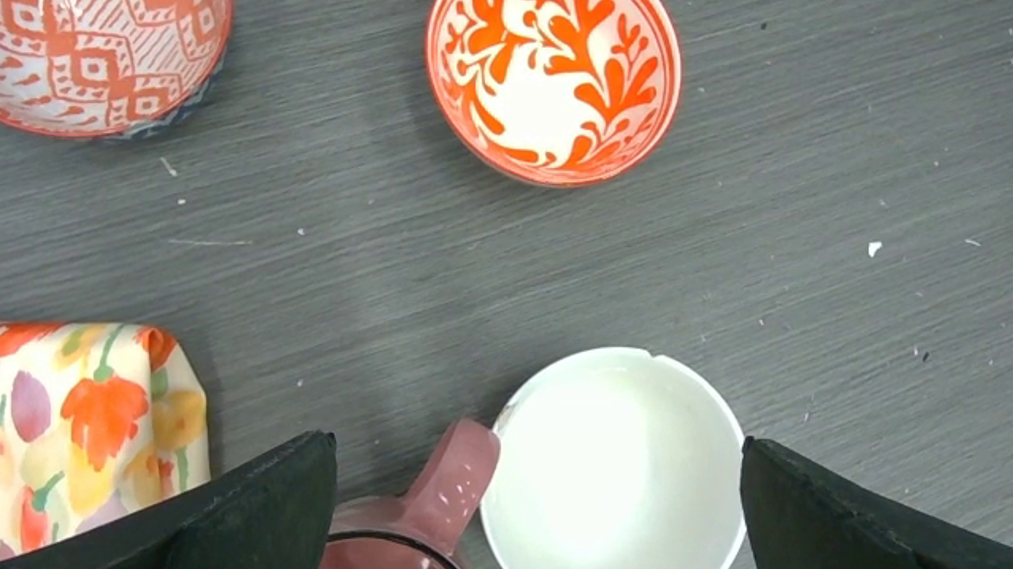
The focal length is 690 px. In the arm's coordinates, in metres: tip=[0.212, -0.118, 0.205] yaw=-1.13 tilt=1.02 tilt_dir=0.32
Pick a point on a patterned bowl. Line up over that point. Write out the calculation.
Patterned bowl: pixel (550, 51)
Where the gripper would land: (493, 451)
Offset right in the image ≈ 0.036 m
Offset up in the image ≈ 0.198 m
Image right, in the arm's axes = (cos(yaw), sin(yaw)) = (cos(-1.13), sin(-1.13)) = (0.427, -0.904)
Image up, in the arm's axes = (-sin(yaw), cos(yaw)) = (0.904, 0.427)
Move = offset right · image right + offset up · image up = 0.036 · (0.427, -0.904) + 0.198 · (0.904, 0.427) = (0.194, 0.052) m
Goal = tip + move = (0.212, -0.118) + (0.194, 0.052) = (0.406, -0.066) m
Distance to move = √(0.194² + 0.052²) = 0.201 m
Lined up before the move (within 0.02 m)? 0.201 ≥ 0.02, so no
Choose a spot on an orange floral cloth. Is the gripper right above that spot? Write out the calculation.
Orange floral cloth: pixel (42, 417)
Where the gripper would land: (493, 451)
Offset right in the image ≈ -0.166 m
Offset up in the image ≈ 0.013 m
Image right, in the arm's axes = (cos(yaw), sin(yaw)) = (cos(-1.13), sin(-1.13)) = (0.427, -0.904)
Image up, in the arm's axes = (-sin(yaw), cos(yaw)) = (0.904, 0.427)
Move = offset right · image right + offset up · image up = -0.166 · (0.427, -0.904) + 0.013 · (0.904, 0.427) = (-0.059, 0.156) m
Goal = tip + move = (0.212, -0.118) + (-0.059, 0.156) = (0.153, 0.038) m
Distance to move = √((-0.059)² + 0.156²) = 0.167 m
Lined up (within 0.02 m)? 0.167 ≥ 0.02, so no
